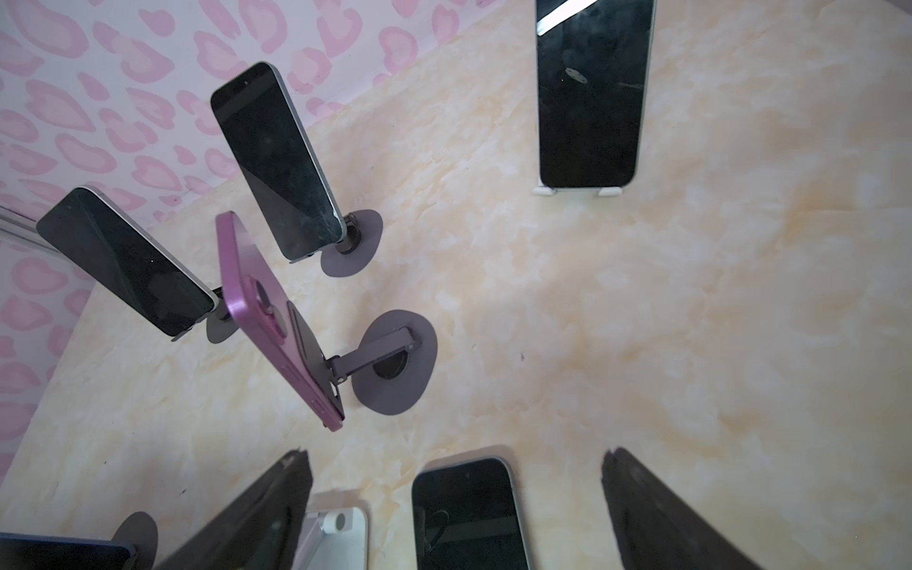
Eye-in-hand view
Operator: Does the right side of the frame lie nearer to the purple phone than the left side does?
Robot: no
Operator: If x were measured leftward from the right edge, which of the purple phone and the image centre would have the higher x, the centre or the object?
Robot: the object
